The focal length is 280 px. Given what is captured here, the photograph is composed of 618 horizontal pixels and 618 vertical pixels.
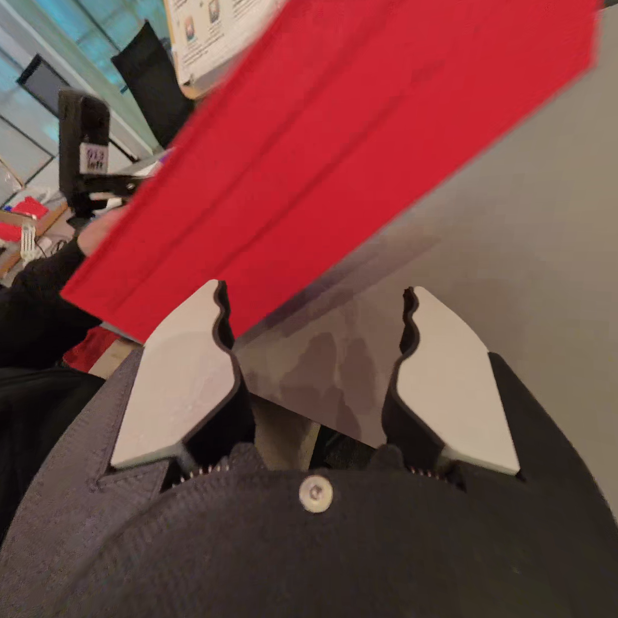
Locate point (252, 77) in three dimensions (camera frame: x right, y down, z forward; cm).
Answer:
(-2.1, -8.8, 10.4)

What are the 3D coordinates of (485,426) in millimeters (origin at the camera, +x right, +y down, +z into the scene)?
(42, 27, 65)

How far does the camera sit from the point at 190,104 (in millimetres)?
1260

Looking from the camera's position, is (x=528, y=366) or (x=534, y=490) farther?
(x=528, y=366)

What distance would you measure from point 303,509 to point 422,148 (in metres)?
0.151

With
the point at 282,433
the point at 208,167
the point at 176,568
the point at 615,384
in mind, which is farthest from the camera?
the point at 282,433

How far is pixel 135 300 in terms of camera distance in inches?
6.69

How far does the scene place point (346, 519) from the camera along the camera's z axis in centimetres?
4.7

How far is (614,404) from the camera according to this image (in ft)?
0.520

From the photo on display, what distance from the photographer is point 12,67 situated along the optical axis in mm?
3657

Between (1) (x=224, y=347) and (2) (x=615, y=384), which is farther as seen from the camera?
(2) (x=615, y=384)

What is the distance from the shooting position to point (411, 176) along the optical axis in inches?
5.52

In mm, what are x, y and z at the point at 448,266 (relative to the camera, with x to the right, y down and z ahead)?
(131, -40, 254)

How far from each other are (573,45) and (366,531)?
0.612 feet

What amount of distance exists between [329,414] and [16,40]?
617.2 centimetres

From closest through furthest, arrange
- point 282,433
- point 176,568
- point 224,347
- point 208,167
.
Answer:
point 176,568
point 224,347
point 208,167
point 282,433

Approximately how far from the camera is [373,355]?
0.249m

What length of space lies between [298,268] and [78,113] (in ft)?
0.997

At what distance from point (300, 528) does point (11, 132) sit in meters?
5.890

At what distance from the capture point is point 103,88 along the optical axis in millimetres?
4178

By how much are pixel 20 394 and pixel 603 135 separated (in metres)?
0.589

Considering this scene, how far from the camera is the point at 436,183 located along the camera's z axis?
0.473ft

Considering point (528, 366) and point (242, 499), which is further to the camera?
point (528, 366)
